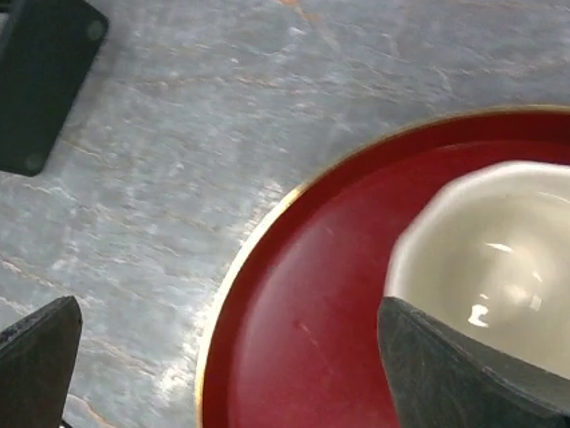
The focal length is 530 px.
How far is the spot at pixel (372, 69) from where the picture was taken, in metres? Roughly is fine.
About 0.29 metres from the camera.

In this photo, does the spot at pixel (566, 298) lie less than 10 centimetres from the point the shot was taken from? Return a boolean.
false

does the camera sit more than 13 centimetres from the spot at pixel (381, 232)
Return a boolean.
true

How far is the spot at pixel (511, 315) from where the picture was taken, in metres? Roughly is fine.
The spot at pixel (511, 315) sits about 0.16 metres away.

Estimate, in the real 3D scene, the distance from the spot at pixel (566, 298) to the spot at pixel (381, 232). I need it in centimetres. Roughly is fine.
I'd say 13 centimetres.

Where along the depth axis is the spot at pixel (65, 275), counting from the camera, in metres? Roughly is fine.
I'd estimate 0.33 metres.

